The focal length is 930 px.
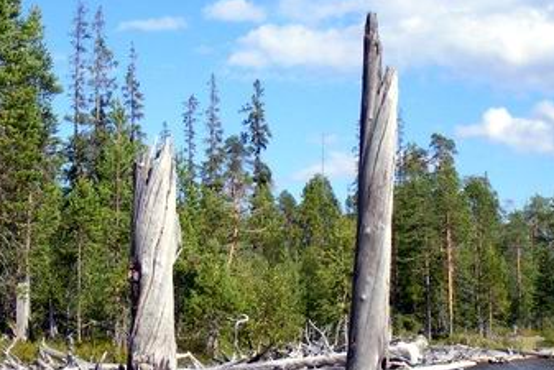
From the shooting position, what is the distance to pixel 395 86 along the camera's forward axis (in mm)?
18396

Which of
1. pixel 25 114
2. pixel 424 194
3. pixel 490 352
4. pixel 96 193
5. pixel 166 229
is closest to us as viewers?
pixel 166 229

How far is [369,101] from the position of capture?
18371mm

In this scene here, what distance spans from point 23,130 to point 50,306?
16.3 metres

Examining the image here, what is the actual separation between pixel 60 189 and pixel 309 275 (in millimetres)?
18212

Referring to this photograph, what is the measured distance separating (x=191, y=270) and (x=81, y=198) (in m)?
7.43

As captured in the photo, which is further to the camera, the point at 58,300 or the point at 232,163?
the point at 232,163

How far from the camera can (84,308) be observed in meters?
53.0

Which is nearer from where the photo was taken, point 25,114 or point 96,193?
point 25,114

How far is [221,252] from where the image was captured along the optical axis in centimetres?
5994

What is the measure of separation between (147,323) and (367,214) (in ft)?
18.5

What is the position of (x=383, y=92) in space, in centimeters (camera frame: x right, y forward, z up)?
(209, 1834, 180)

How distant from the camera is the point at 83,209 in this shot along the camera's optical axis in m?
51.7

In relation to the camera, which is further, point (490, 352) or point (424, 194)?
point (424, 194)

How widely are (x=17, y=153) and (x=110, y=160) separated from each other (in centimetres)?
1291

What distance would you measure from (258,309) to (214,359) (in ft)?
23.9

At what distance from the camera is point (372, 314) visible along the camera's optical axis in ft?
58.7

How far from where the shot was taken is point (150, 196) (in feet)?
68.1

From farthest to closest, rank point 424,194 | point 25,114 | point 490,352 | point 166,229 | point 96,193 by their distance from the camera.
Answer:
point 424,194
point 490,352
point 96,193
point 25,114
point 166,229

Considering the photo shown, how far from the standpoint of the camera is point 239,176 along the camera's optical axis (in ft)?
227

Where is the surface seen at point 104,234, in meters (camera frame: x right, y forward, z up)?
(-9.87, 52.74, -2.82)

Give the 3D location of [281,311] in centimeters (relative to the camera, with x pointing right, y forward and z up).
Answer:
(25, 4697, -642)

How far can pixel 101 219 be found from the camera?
52.2 metres
